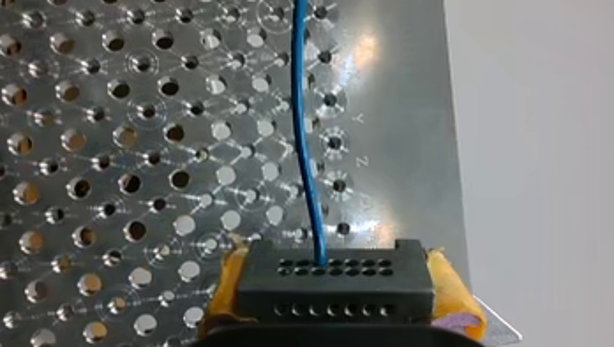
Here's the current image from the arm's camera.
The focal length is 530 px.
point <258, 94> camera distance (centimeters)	24.0
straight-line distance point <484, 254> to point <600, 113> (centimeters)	10.3
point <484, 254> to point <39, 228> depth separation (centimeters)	5.1
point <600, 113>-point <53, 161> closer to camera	point <53, 161>
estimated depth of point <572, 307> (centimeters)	28.0
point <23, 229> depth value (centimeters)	21.9
